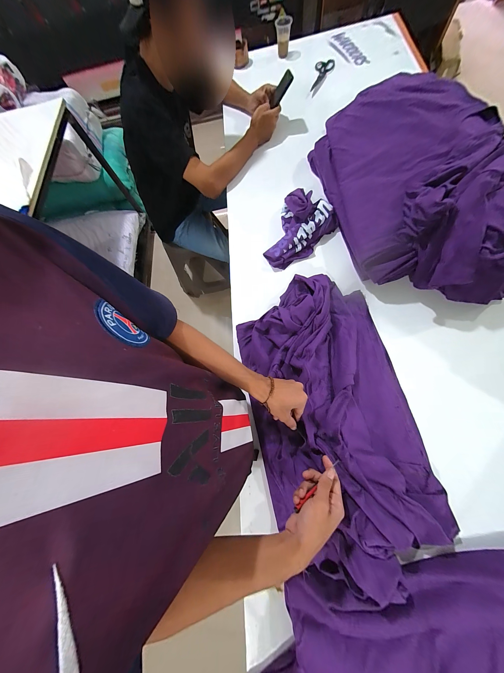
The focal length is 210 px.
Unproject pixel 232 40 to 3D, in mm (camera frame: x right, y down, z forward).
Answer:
(-106, -1626, 1167)

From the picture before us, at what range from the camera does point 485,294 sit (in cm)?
47.6

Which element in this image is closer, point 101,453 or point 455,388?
point 101,453

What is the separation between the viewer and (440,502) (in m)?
0.416

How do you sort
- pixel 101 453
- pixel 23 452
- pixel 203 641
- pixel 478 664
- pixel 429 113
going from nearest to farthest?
pixel 23 452
pixel 101 453
pixel 478 664
pixel 429 113
pixel 203 641

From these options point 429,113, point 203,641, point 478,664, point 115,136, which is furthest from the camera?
point 115,136

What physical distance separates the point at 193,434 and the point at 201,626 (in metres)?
1.553

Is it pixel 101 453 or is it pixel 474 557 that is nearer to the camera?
pixel 101 453

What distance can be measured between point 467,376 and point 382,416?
219 millimetres

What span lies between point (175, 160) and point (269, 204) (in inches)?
14.37

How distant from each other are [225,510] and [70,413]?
27.8cm

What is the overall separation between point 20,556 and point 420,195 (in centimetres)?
73.7

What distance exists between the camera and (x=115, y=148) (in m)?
1.561

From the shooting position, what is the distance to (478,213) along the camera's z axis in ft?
1.397

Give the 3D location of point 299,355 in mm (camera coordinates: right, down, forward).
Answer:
(116, 45, 515)

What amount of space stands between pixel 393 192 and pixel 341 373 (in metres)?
0.469

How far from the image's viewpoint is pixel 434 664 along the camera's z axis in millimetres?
361

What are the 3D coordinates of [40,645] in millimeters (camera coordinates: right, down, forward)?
(-114, 167, 114)

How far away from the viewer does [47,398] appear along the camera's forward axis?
14.7 centimetres

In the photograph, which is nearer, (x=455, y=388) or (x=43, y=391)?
(x=43, y=391)

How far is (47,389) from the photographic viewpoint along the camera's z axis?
0.486 ft

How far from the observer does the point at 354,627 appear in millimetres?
378

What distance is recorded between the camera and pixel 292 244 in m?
0.624
